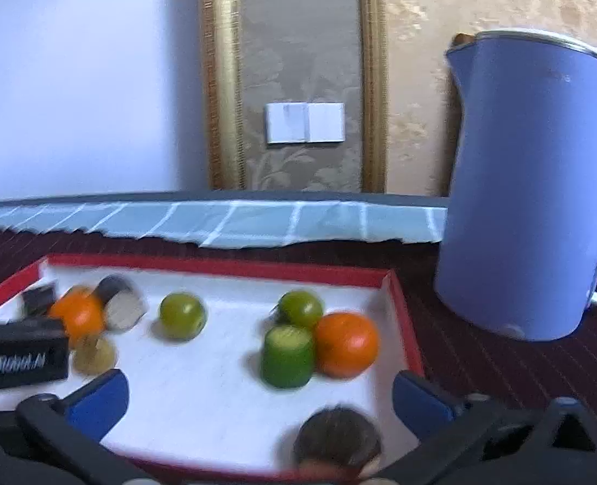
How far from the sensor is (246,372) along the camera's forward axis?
0.803ft

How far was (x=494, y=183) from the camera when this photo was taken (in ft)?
0.909

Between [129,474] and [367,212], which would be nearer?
[129,474]

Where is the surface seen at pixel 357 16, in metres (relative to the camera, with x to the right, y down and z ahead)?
(0.146, -0.526, 0.835)

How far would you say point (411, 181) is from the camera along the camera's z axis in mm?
1053

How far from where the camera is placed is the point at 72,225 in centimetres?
53.3

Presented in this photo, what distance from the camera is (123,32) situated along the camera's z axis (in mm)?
813

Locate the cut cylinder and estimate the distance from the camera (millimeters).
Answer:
[286, 355], 223 millimeters

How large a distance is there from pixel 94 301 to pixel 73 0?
0.900 meters

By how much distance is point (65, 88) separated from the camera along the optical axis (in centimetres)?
82.7

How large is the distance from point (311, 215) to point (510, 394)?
0.360 meters

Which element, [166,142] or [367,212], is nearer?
[367,212]

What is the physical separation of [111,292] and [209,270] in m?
0.082

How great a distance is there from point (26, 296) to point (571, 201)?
1.381 feet

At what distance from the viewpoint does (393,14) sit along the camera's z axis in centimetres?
89.6

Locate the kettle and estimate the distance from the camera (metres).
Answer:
(539,189), 0.253 metres

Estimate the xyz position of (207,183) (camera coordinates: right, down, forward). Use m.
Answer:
(-0.222, -0.148, 0.980)

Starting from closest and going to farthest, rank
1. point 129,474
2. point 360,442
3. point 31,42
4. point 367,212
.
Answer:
1. point 129,474
2. point 360,442
3. point 367,212
4. point 31,42

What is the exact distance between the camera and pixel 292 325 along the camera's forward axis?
265 mm
